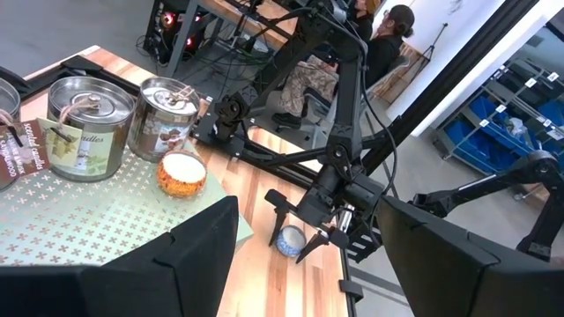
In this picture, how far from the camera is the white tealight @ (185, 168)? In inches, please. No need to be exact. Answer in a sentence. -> The z-distance from the camera to the white tealight @ (185, 168) is 15 in.
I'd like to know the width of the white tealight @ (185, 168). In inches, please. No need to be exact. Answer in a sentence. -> The white tealight @ (185, 168) measures 2 in across.
